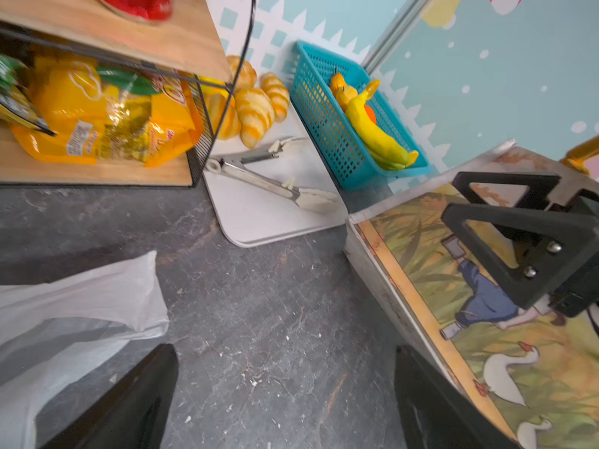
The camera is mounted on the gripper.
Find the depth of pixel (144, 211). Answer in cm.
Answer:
29.4 cm
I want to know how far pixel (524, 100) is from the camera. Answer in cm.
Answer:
51.5 cm
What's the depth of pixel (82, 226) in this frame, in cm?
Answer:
25.1 cm
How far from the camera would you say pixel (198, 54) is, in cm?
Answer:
21.9 cm
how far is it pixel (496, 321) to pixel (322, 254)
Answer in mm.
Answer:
230 mm
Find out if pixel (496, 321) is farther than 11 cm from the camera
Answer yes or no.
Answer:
yes
